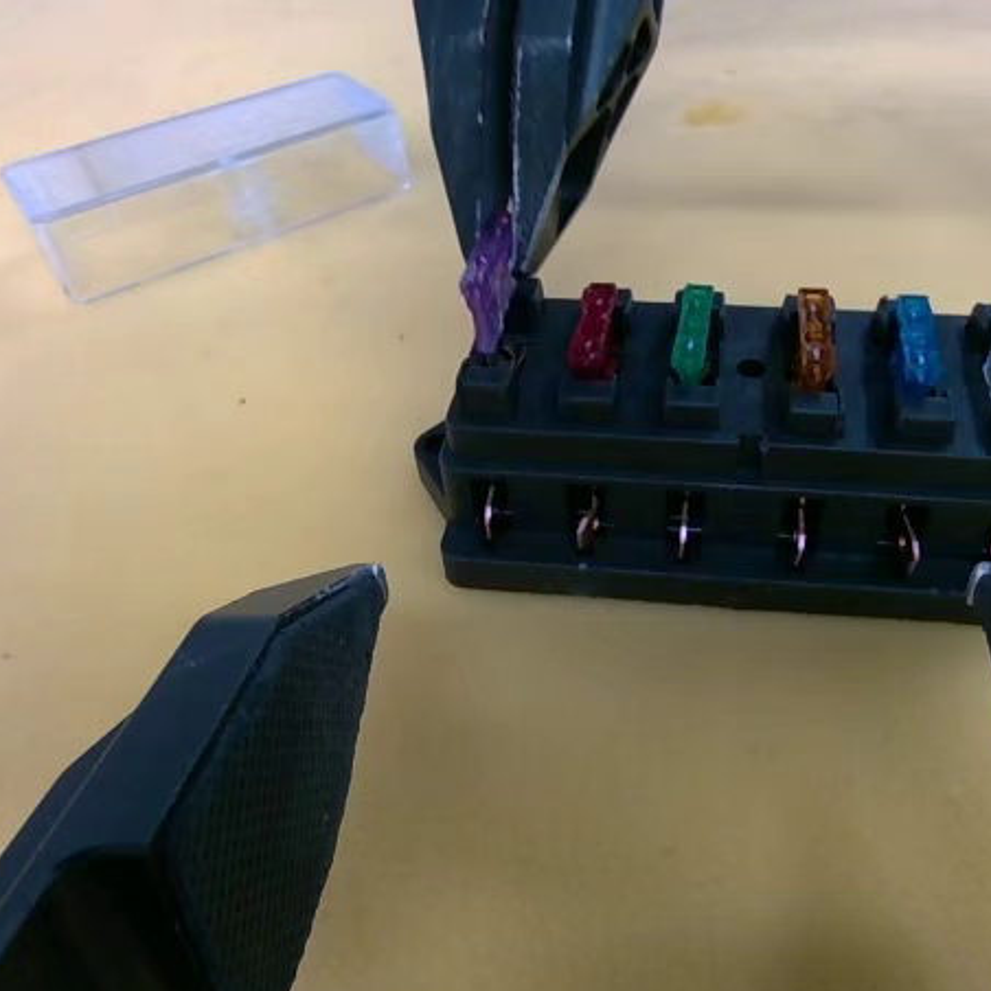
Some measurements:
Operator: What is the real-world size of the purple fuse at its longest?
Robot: 1.9cm
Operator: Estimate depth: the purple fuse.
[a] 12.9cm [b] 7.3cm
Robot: [a]
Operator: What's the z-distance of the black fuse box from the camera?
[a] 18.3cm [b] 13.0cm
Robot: [b]
